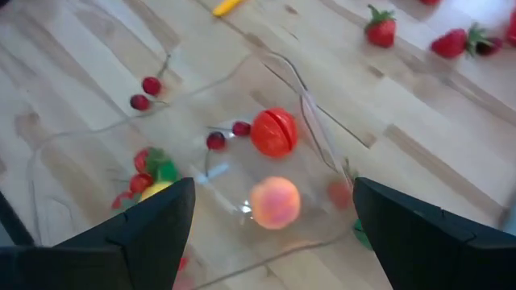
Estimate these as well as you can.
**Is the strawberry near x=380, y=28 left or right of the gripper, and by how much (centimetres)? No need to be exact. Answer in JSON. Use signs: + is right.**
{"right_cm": 14}

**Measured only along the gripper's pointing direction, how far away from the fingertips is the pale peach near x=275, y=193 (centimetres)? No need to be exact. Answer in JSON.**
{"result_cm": 13}

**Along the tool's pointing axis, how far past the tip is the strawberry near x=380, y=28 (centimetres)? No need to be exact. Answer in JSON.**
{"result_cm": 25}

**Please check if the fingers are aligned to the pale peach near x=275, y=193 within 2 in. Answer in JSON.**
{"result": false}

